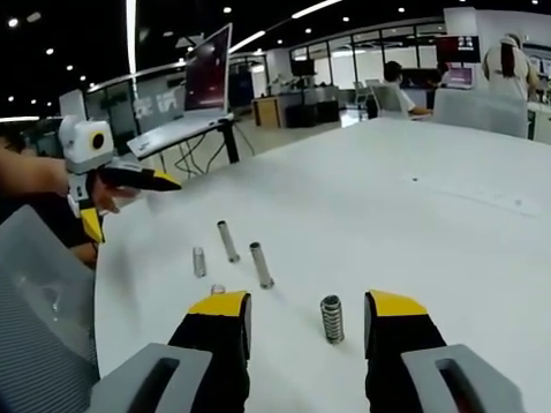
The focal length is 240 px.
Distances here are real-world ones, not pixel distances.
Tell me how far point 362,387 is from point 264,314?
123 mm

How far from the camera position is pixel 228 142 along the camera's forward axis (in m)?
0.804

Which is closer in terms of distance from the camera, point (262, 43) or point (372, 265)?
point (372, 265)

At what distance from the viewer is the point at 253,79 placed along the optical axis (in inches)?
203.37

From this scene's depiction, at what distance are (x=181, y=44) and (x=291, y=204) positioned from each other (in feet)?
18.332

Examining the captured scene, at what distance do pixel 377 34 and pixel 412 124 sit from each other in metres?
5.174

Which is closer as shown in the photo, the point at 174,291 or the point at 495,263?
the point at 495,263

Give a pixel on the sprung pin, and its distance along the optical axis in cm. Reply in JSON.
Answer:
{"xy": [331, 317], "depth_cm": 16.9}

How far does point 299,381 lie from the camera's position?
0.160m

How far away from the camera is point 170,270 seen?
0.323m

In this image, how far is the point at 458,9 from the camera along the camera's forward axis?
2.494m

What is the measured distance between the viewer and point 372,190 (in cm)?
42.6

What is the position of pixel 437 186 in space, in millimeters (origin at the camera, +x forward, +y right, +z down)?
(389, 305, -34)

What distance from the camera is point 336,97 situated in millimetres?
5087

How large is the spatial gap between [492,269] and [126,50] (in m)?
5.717

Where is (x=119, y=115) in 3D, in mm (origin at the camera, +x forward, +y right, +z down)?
(4452, -3608, -1938)

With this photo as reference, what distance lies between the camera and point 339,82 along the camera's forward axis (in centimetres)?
520.1

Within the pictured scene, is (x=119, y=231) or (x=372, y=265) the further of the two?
(x=119, y=231)
